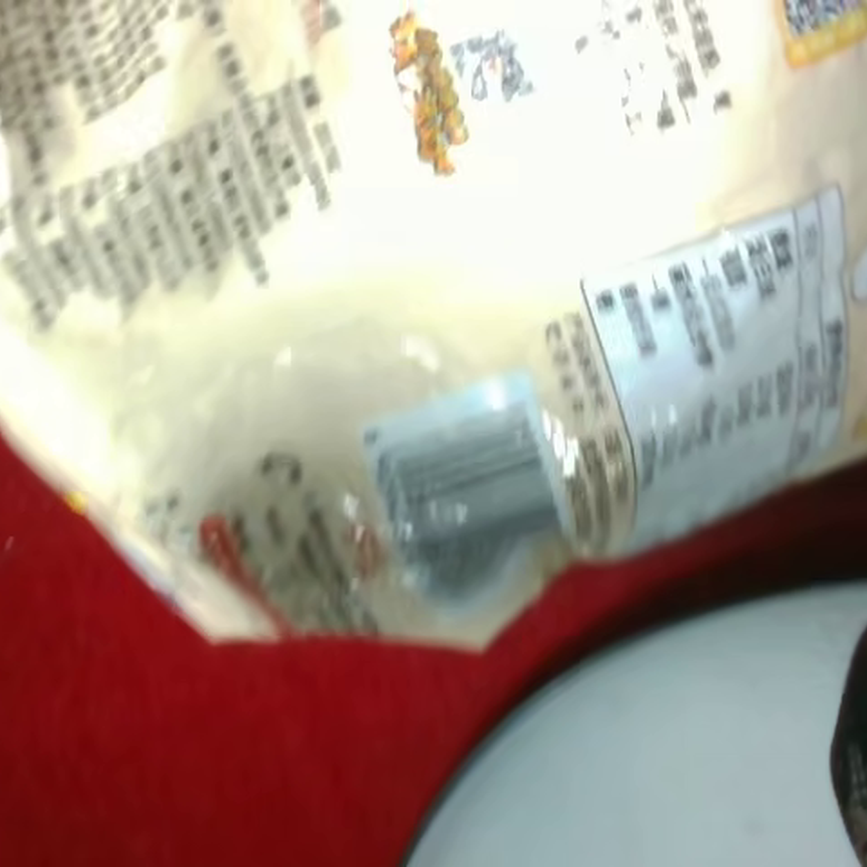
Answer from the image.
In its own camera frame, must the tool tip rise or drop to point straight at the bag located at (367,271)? up
